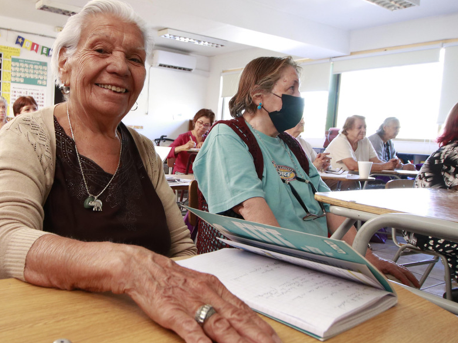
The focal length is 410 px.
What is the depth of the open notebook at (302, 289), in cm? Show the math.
Edge pixels: (184, 206), (396, 300)
Real size ≈ 32.4 cm
Apparent size = sqrt((396 - 184)^2 + (300 - 206)^2) = 232 px
Depth = focal length * real size / apparent size = 410 * 32.4 / 232 = 57.3 cm
